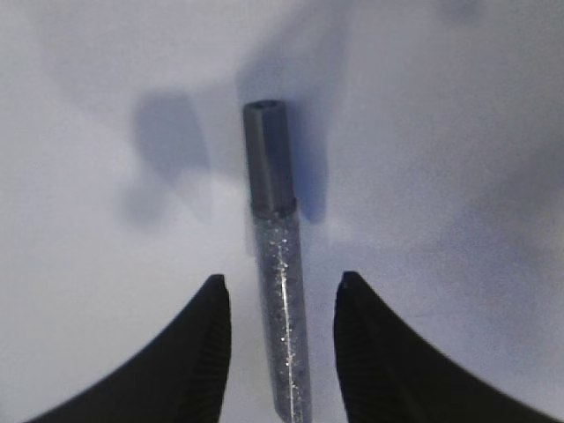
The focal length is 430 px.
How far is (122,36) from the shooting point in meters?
0.118

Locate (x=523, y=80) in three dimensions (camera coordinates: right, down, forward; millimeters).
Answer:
(64, -30, 117)

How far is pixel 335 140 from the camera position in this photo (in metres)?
0.126

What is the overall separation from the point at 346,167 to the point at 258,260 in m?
0.042

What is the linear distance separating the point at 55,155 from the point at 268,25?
0.076 m

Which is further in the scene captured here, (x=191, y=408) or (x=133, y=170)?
(x=133, y=170)

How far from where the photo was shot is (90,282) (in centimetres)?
15.3

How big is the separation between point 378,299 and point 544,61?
0.251 ft

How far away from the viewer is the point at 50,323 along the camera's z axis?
162mm

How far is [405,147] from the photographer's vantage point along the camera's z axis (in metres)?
0.126

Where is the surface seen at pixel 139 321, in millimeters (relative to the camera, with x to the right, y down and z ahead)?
(-53, 46, 159)

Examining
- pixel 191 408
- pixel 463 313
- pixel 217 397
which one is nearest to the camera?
pixel 191 408

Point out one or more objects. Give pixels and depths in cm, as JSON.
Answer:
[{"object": "silver glitter glue", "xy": [274, 221], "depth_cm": 12.7}]

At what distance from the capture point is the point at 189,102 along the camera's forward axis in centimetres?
12.4

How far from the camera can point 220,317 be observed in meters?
0.102

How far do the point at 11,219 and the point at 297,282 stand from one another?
97 mm

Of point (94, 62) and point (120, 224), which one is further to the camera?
point (120, 224)

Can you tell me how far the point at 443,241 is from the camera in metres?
0.138
